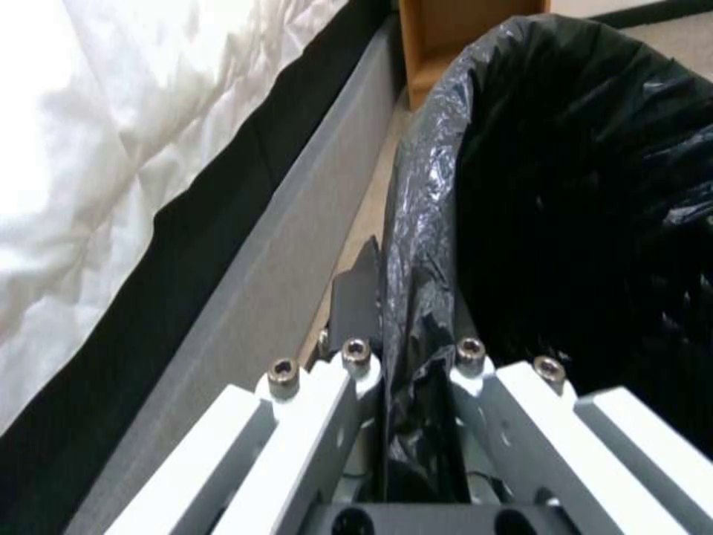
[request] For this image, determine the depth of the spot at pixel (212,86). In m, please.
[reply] Close to 0.392 metres.
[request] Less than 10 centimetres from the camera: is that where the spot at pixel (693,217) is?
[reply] no
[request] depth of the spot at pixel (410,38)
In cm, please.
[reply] The camera is 110.8 centimetres from the spot at pixel (410,38).
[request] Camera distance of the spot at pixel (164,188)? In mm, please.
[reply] About 357 millimetres from the camera.
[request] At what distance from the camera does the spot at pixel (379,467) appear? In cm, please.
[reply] Approximately 9.5 centimetres.
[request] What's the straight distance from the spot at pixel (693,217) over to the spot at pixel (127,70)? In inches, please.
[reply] About 15.2 inches.
